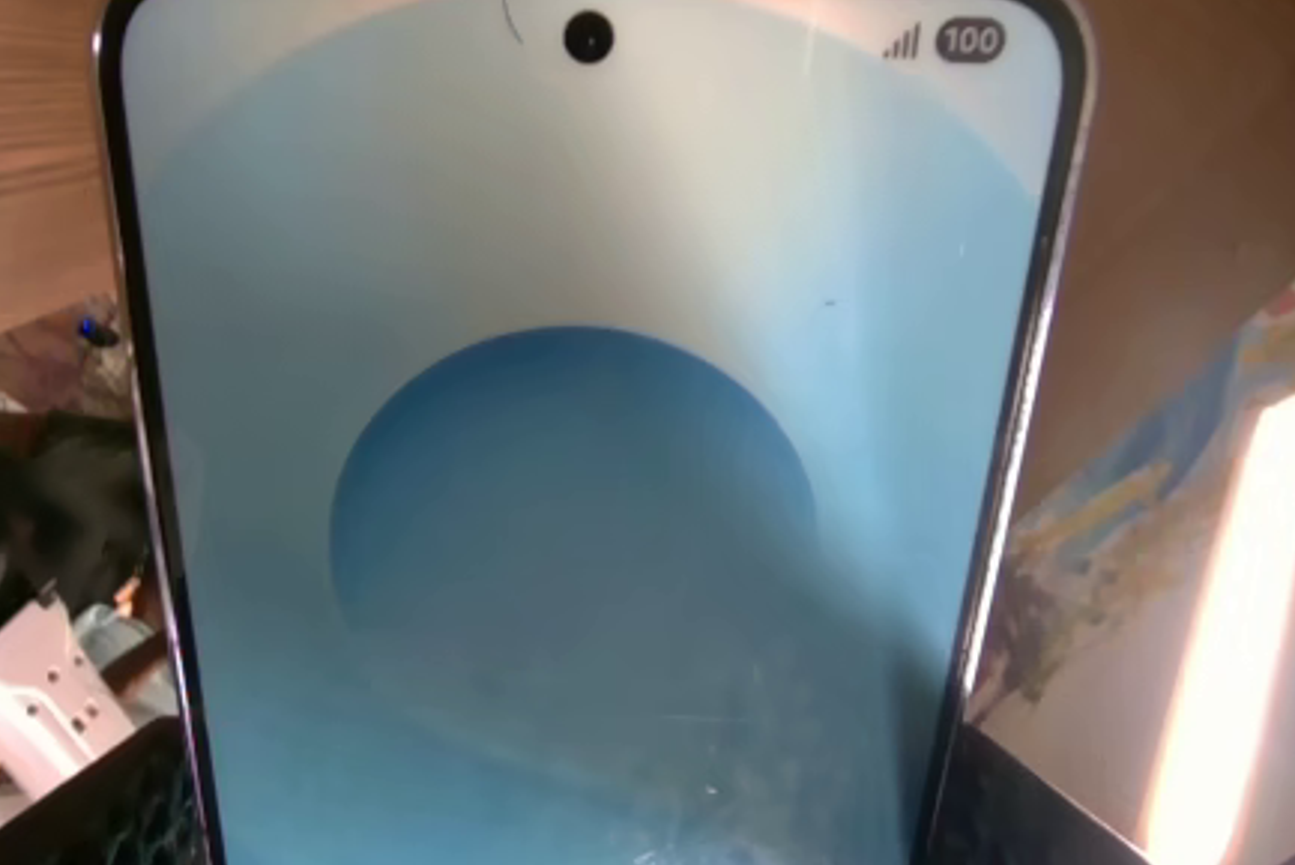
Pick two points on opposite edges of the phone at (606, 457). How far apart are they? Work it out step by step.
True size ≈ 7.1 cm
Edges: (148, 457), (1015, 457)
Size in the image = 1015 - 148 = 867 px
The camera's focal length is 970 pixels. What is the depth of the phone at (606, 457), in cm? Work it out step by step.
Distance from the camera = focal length * true size / size in the image = 970 * 7.1 / 867 = 7.9 cm
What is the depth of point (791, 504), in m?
0.080
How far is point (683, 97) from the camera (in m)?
0.069
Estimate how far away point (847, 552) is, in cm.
8.1
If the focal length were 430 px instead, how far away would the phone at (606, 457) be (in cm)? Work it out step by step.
Distance from the camera = focal length * true size / size in the image = 430 * 7.1 / 867 = 3.5 cm
